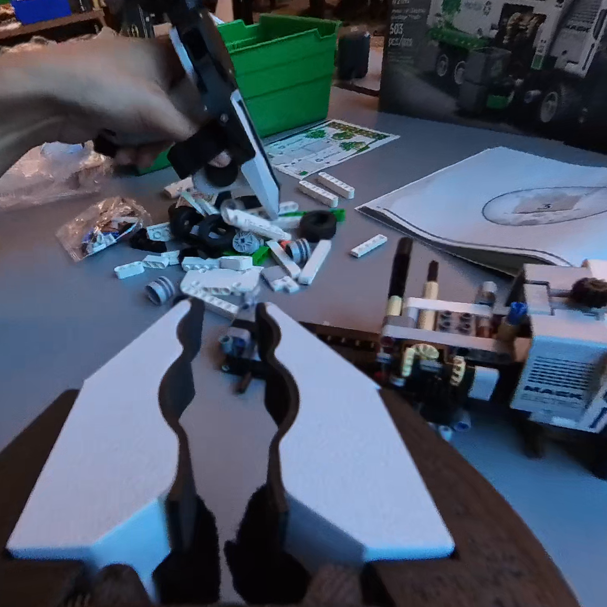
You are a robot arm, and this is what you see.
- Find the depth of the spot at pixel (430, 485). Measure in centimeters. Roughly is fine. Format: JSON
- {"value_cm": 7}
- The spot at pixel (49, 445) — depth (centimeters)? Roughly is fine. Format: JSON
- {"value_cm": 7}
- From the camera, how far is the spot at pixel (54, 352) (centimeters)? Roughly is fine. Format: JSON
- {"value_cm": 27}
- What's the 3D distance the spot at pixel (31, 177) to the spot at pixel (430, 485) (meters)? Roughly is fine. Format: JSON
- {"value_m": 0.54}
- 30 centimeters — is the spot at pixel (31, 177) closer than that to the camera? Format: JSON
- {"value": false}
